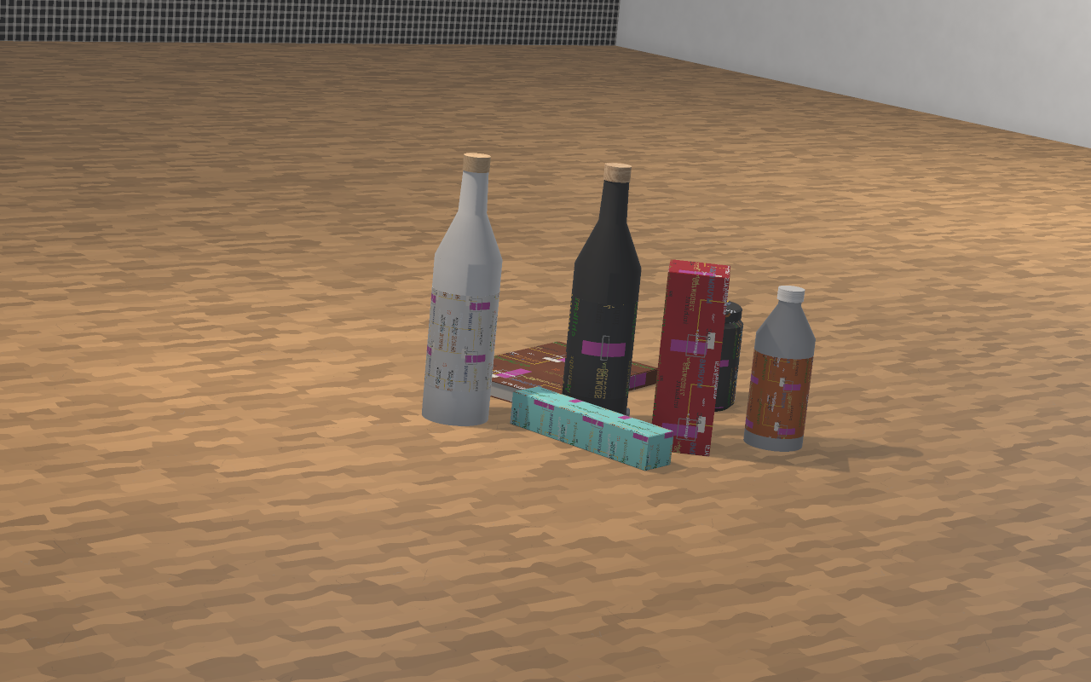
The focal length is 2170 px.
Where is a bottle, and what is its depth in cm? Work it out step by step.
Pixel: (781, 376)
Edge pixels: (771, 450), (792, 285)
Size in the image = √((792 − 771)² + (450 − 285)²) = 166 px
True size ≈ 18.8 cm
Distance = focal length × true size / size in the image = 2170 × 18.8 / 166 = 245.8 cm
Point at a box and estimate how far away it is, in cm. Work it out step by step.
Pixel: (690, 353)
Edge pixels: (679, 453), (700, 262)
Size in the image = √((700 − 679)² + (453 − 262)²) = 192 px
True size ≈ 21.3 cm
Distance = focal length × true size / size in the image = 2170 × 21.3 / 192 = 240.7 cm
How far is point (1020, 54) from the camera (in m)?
5.436
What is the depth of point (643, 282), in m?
3.275
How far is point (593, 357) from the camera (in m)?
2.433
